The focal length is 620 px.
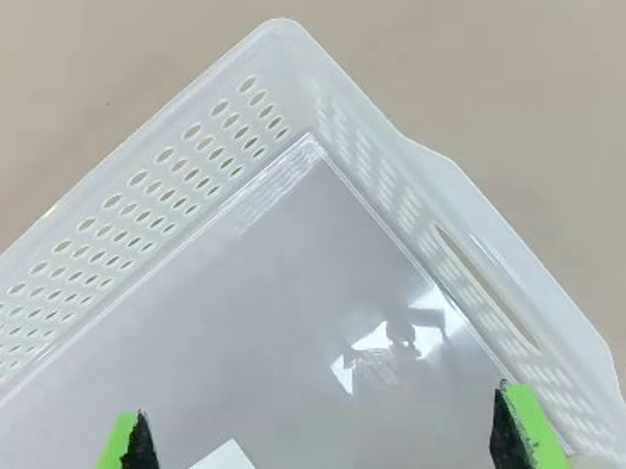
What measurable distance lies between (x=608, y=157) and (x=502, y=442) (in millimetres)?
160

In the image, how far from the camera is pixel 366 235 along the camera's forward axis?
0.244m

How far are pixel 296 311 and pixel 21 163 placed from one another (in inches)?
5.87

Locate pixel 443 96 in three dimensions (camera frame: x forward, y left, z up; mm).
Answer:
(247, -54, 57)

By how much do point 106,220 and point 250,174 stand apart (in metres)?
0.066

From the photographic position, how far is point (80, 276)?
0.226 meters

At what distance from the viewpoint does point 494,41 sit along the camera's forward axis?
247 millimetres

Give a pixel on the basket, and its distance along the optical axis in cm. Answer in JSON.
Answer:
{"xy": [182, 170], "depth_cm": 21.2}

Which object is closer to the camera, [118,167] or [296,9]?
[118,167]

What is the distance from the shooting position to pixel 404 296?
0.240 meters

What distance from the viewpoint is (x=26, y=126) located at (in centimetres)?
27.2

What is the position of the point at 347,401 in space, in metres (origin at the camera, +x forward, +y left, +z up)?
(0.237, -0.014, -0.066)

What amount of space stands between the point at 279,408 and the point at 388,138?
0.123 meters

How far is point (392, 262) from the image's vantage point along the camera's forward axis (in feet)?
0.793

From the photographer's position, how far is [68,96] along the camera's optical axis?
27.1cm

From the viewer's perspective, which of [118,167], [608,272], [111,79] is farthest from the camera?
[111,79]

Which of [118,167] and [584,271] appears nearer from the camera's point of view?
[118,167]

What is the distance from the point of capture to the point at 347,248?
245mm
